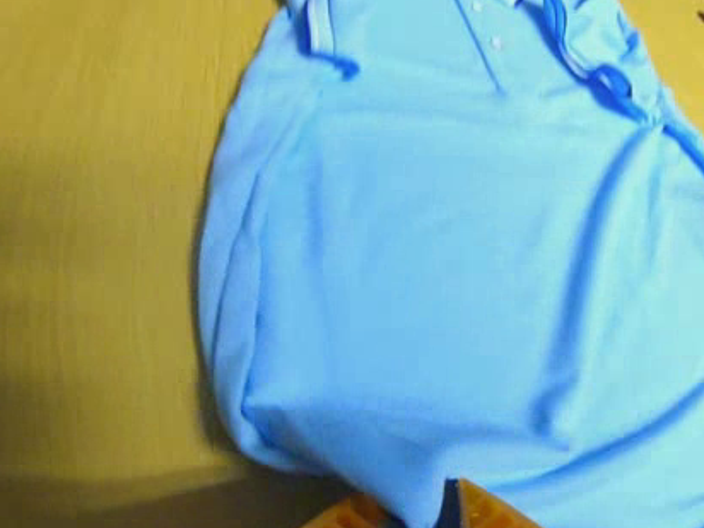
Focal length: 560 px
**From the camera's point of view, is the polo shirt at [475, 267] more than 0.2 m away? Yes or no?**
yes

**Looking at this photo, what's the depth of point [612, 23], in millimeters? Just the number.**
404

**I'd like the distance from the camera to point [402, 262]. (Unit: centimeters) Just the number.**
23.1

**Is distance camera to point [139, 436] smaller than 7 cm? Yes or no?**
no

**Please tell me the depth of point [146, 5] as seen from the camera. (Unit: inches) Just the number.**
11.0

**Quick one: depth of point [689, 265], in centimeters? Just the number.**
27.8

